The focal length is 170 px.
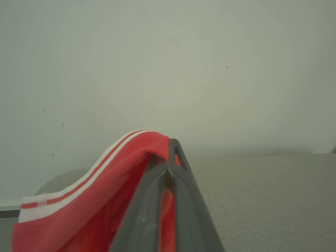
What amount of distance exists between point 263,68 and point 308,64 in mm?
137

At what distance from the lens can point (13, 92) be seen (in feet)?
1.07

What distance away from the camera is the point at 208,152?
1.712 feet

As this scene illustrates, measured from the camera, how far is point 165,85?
0.38 meters

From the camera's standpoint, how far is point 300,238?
0.25 meters

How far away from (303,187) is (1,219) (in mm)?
833

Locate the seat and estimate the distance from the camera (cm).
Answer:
[282, 196], 32.5 cm

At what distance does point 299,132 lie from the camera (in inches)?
22.33

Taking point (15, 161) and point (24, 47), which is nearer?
point (24, 47)

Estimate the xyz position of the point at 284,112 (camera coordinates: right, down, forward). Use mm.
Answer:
(356, -41, 501)

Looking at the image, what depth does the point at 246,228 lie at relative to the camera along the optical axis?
0.817ft

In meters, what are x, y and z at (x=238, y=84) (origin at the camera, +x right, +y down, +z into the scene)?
(0.175, -0.104, 0.418)

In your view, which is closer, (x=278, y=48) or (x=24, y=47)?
(x=24, y=47)

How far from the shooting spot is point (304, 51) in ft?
1.33

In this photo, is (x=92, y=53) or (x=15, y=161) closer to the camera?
(x=92, y=53)

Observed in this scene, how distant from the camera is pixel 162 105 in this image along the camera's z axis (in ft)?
1.34

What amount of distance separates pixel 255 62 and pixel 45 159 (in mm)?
558

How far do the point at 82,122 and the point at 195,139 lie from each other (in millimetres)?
293
